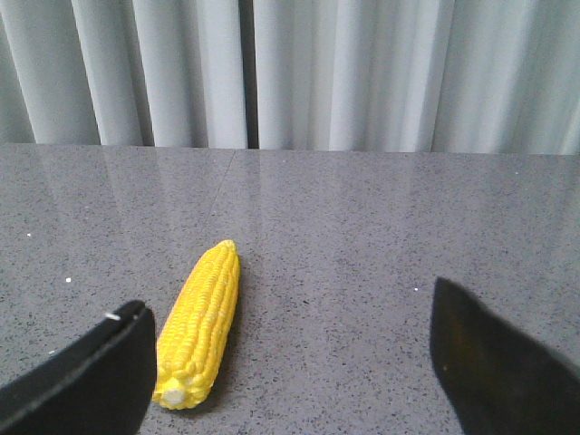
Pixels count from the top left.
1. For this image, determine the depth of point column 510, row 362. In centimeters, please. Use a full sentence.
From where the picture was taken, point column 510, row 362 is about 8.0 centimeters away.
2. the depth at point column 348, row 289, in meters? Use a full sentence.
The distance from the camera to point column 348, row 289 is 0.426 meters.
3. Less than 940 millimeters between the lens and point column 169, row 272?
yep
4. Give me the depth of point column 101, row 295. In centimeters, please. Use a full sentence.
The depth of point column 101, row 295 is 41.7 centimeters.
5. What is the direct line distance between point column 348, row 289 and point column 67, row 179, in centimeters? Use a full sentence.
In the real scene, point column 348, row 289 and point column 67, row 179 are separated by 43.7 centimeters, point to point.
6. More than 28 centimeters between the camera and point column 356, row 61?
yep
